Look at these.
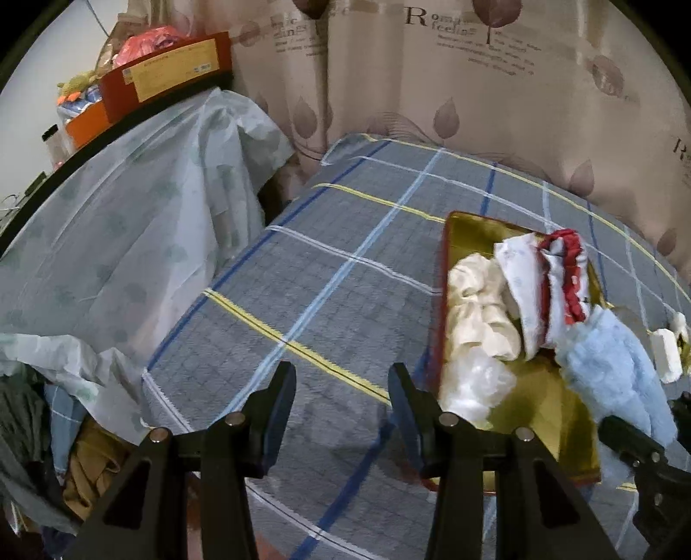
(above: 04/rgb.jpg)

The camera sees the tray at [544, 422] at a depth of 0.151 m.
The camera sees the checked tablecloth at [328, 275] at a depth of 0.252 m.
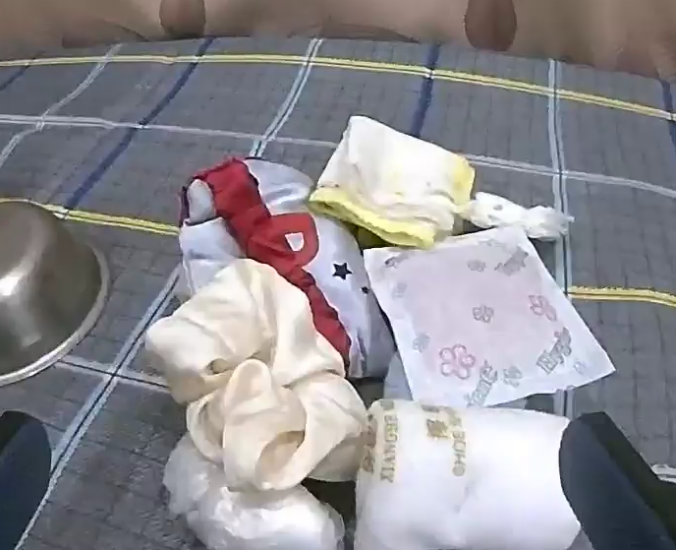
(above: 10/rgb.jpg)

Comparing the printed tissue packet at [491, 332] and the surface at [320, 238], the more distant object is the surface at [320, 238].
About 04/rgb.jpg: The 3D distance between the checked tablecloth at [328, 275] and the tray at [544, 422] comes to 0.240 m.
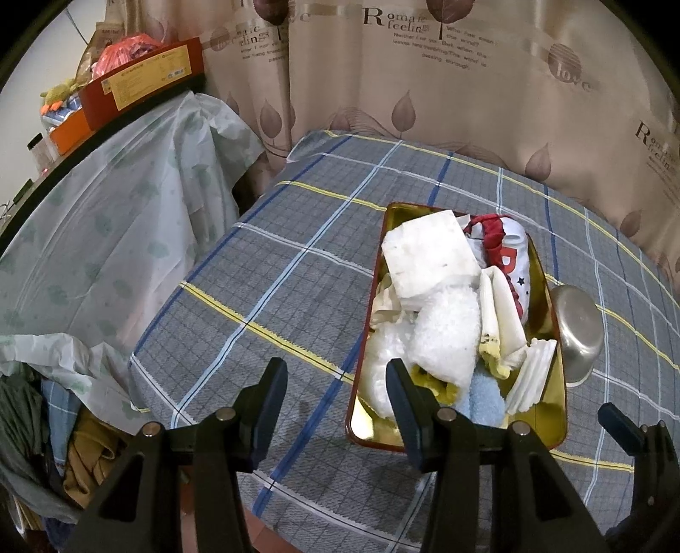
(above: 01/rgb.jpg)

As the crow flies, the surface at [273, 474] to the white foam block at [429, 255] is 0.208 m.
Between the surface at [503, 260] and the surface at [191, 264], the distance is 0.694 m.
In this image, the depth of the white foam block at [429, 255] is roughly 0.194 m.
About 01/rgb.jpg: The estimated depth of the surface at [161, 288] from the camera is 0.589 m.
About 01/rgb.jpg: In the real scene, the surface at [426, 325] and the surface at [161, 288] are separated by 0.683 m, point to point.
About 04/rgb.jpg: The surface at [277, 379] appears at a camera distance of 0.104 m.
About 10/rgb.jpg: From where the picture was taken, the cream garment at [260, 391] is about 0.198 m away.
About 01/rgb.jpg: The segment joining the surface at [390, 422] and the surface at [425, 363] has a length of 0.061 m.
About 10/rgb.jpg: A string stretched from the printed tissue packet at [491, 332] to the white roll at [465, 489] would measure 0.069 m.
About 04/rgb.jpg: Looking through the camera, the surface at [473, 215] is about 0.230 m away.
